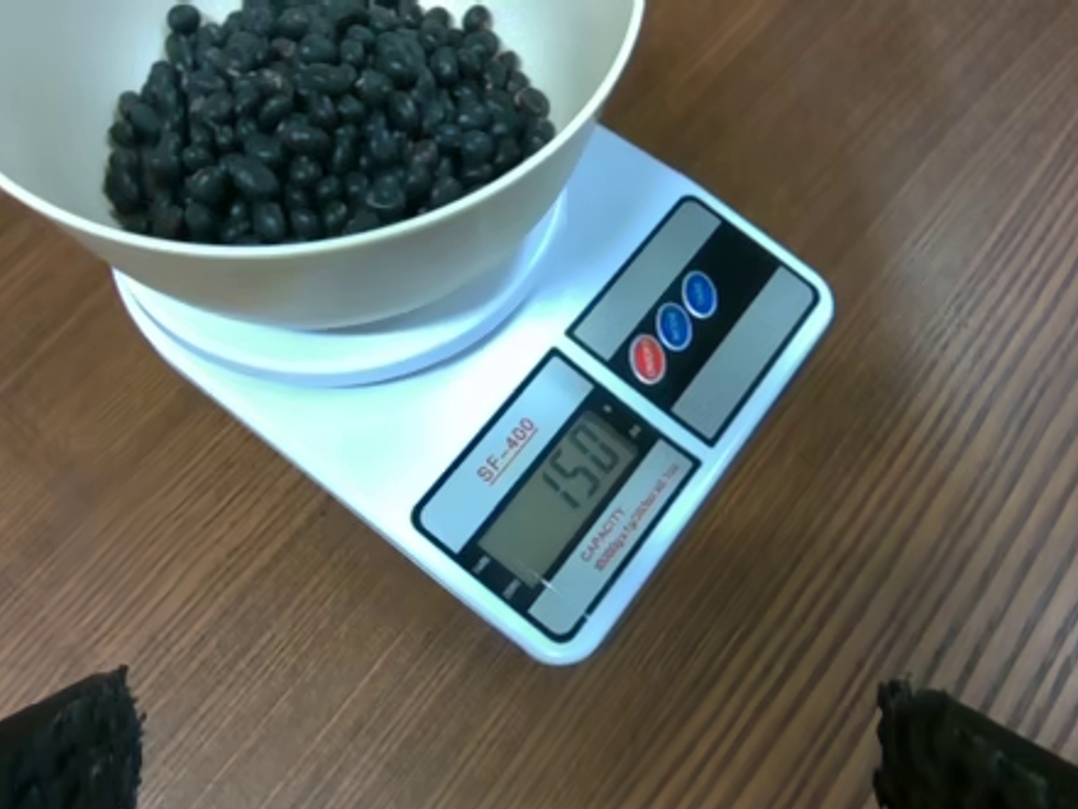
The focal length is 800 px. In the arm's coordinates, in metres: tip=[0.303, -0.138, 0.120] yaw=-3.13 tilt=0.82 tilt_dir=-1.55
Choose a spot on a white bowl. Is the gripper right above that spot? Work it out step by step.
White bowl: at (25, 64)
Where the gripper would land: (522, 736)
Gap right in the picture ≈ -0.132 m
Gap up in the picture ≈ 0.163 m
Picture right, in the arm's axes = (cos(yaw), sin(yaw)) = (cos(-3.13), sin(-3.13)) = (-1.000, -0.012)
Picture up, in the arm's axes = (-sin(yaw), cos(yaw)) = (0.012, -1.000)
Move = gap right × picture right + gap up × picture up = -0.132 × (-1.000, -0.012) + 0.163 × (0.012, -1.000) = (0.134, -0.161) m
Target = tip + move = (0.303, -0.138) + (0.134, -0.161) = (0.437, -0.299) m
Distance to move = √(0.134² + (-0.161)²) = 0.209 m
Lined up (within 0.02 m)? 0.209 ≥ 0.02, so no
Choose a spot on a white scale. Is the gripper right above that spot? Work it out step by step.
White scale: at (526, 419)
Where the gripper would land: (522, 736)
Gap right in the picture ≈ 0.000 m
Gap up in the picture ≈ 0.087 m
Picture right, in the arm's axes = (cos(yaw), sin(yaw)) = (cos(-3.13), sin(-3.13)) = (-1.000, -0.012)
Picture up, in the arm's axes = (-sin(yaw), cos(yaw)) = (0.012, -1.000)
Move = gap right × picture right + gap up × picture up = 0.000 × (-1.000, -0.012) + 0.087 × (0.012, -1.000) = (0.001, -0.087) m
Target = tip + move = (0.303, -0.138) + (0.001, -0.087) = (0.304, -0.225) m
Distance to move = √(0.001² + (-0.087)²) = 0.087 m
Lined up (within 0.02 m)? 0.087 ≥ 0.02, so no
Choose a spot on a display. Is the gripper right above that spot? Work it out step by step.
Display: at (553, 504)
Where the gripper would land: (522, 736)
Gap right in the picture ≈ 0.008 m
Gap up in the picture ≈ 0.062 m
Picture right, in the arm's axes = (cos(yaw), sin(yaw)) = (cos(-3.13), sin(-3.13)) = (-1.000, -0.012)
Picture up, in the arm's axes = (-sin(yaw), cos(yaw)) = (0.012, -1.000)
Move = gap right × picture right + gap up × picture up = 0.008 × (-1.000, -0.012) + 0.062 × (0.012, -1.000) = (-0.007, -0.062) m
Target = tip + move = (0.303, -0.138) + (-0.007, -0.062) = (0.296, -0.200) m
Distance to move = √((-0.007)² + (-0.062)²) = 0.062 m
Lined up (within 0.02 m)? 0.062 ≥ 0.02, so no
